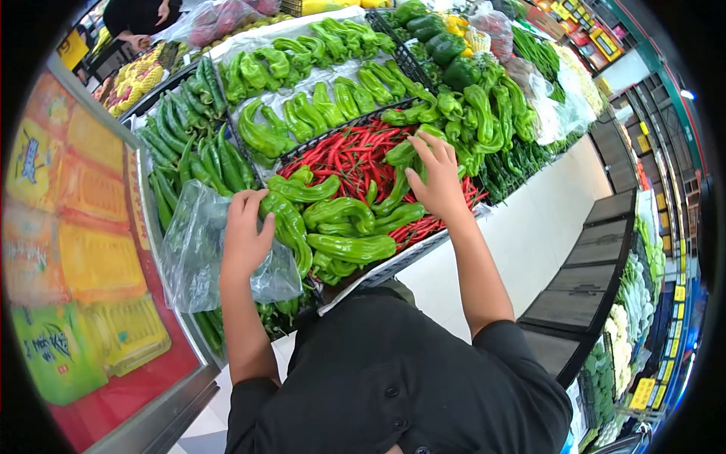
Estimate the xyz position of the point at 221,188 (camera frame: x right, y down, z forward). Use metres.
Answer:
(-0.263, -0.085, 0.382)

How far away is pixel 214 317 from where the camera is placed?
403mm

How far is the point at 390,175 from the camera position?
504mm

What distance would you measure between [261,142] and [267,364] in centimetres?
42.9

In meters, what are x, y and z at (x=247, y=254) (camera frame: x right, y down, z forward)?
(-0.169, 0.031, 0.320)

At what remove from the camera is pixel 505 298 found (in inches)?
13.07

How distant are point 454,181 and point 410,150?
0.368 ft

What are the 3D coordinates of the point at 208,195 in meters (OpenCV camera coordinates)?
(-0.245, -0.062, 0.315)

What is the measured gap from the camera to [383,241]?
48.0cm

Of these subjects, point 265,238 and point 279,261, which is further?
point 279,261

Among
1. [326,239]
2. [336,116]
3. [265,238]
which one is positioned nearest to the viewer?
[265,238]

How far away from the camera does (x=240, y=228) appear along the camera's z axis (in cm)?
32.6

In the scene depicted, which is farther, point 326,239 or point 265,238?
point 326,239

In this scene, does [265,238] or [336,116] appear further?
[336,116]

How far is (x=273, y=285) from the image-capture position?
41.3cm

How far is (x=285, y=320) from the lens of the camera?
1.720 feet

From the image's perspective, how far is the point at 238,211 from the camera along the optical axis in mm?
334

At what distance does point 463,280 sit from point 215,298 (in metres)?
0.44

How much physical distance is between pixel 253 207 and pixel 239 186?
115mm

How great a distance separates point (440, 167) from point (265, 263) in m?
0.36

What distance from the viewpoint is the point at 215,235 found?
1.246 feet

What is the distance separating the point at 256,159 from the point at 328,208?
22.8 cm

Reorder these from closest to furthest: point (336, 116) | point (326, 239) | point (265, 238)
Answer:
point (265, 238), point (326, 239), point (336, 116)
